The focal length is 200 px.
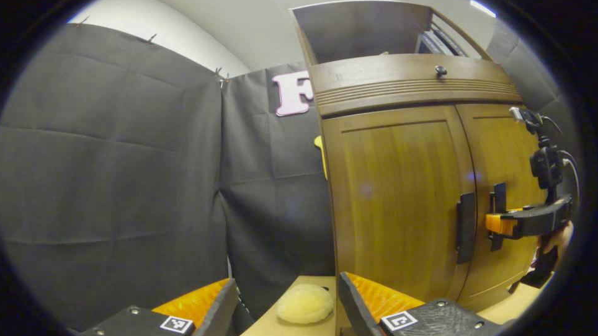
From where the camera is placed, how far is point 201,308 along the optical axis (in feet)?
0.23

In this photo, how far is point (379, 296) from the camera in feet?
0.29

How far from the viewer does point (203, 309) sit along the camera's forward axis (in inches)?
2.77

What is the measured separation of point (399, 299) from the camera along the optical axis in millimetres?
78

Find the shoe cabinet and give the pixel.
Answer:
(402, 201)
